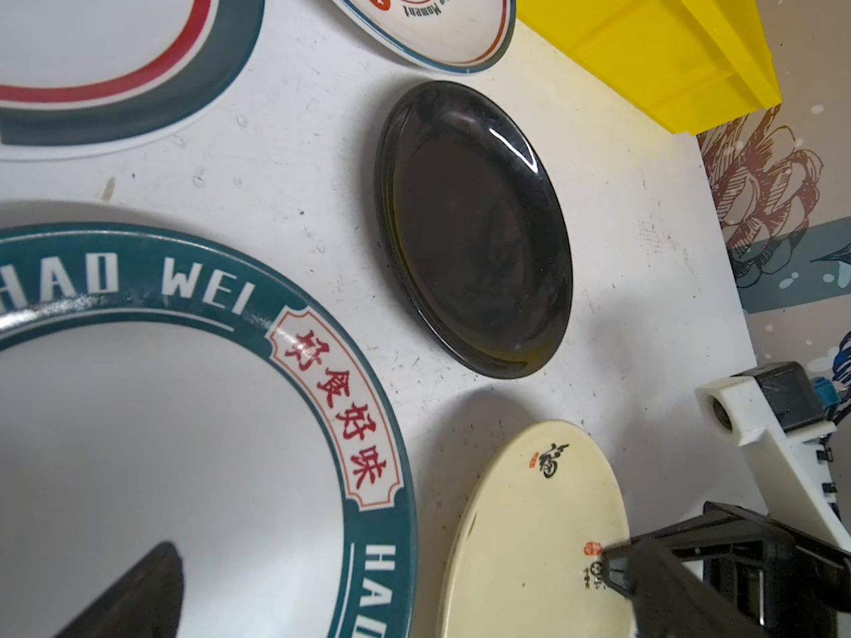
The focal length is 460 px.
Q1. Counting pixel columns from the left edge, does the glossy round HAO WEI plate at pixel (60,414) come before the middle column?
Options: yes | no
A1. yes

Q2. Is the glossy round HAO WEI plate at pixel (60,414) closer to the image's left edge than to its right edge?
Options: yes | no
A2. yes

